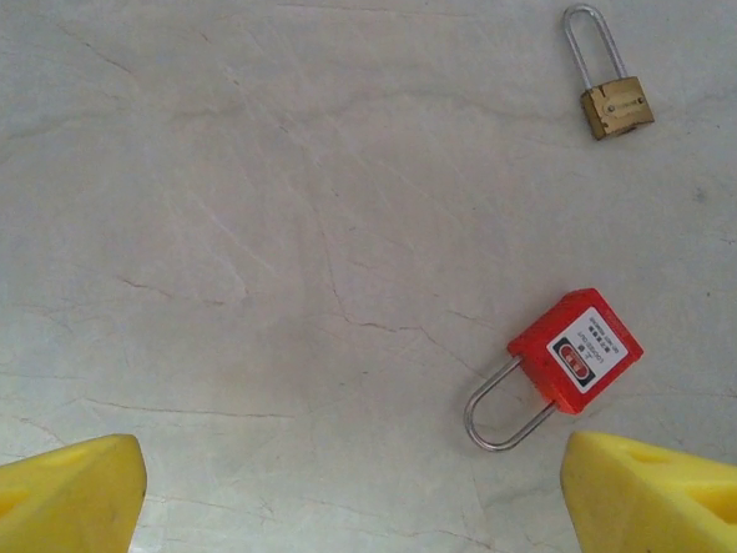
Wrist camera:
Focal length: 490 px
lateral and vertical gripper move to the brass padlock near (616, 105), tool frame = right 13.5 cm, then up 4.2 cm
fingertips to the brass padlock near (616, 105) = 23.5 cm
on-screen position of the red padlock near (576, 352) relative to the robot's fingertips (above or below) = above
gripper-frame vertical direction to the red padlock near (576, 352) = down
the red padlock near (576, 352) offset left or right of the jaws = right 10.1 cm
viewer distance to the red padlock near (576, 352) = 21.7 cm
